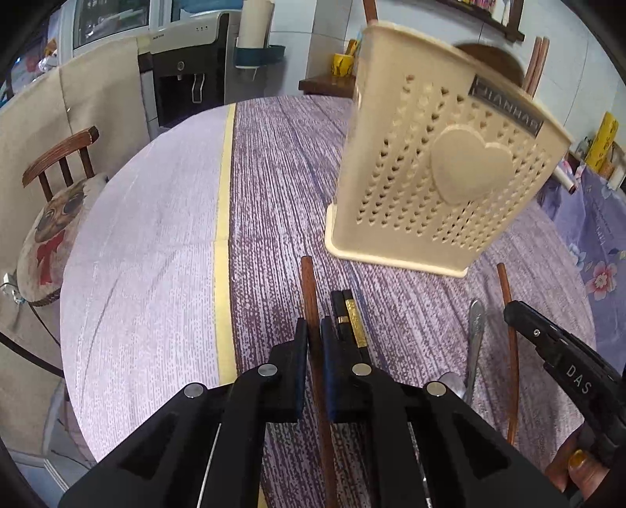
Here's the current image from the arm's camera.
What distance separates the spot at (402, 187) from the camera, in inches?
About 4.8 inches.
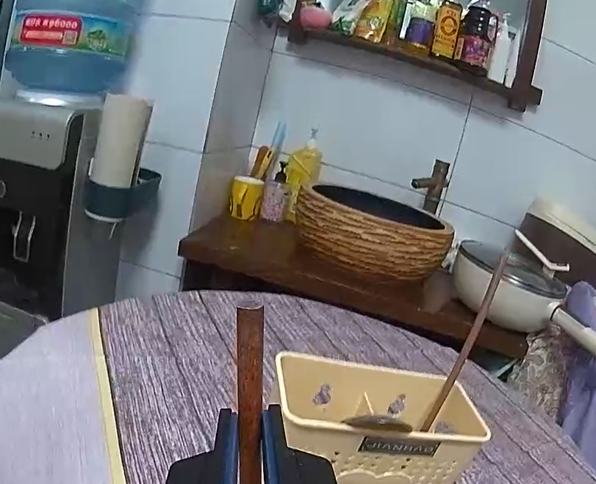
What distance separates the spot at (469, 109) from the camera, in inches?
About 47.0 inches.
